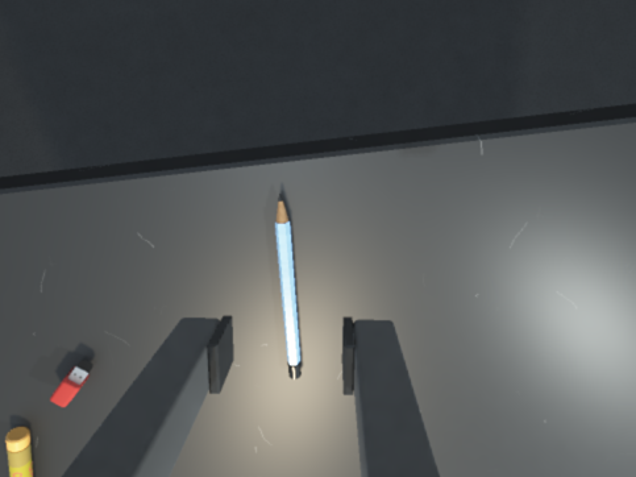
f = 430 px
How far apart are the plug at (71, 384) and the pencil at (287, 290) in real space, point to point? (Unit: centimeters)
My estimate is 14.5 cm.
Between the marker at (20, 455) and the point at (306, 306), how far is it? (Unit: centimeters)
About 22.2 cm.
Check whether the pencil at (287, 290) lies at a greater depth than the marker at (20, 455). Answer yes or no.
no
In this picture, how far from the camera is the plug at (71, 384)? (Unit: centimeters)
The camera is 26.5 cm from the plug at (71, 384).
Tell me which of the point at (182, 77) and the point at (59, 336) sits nearer to the lens.
the point at (59, 336)
Find the distance between the point at (352, 434) and the camera. (Unit: centimeters)
It's 28.7 cm away.
Need depth of the point at (306, 306) from the camera. (Unit: centimeters)
I'd say 24.4 cm.
Quick one: depth of the point at (53, 286)? (Unit: centimeters)
I'd say 24.8 cm.
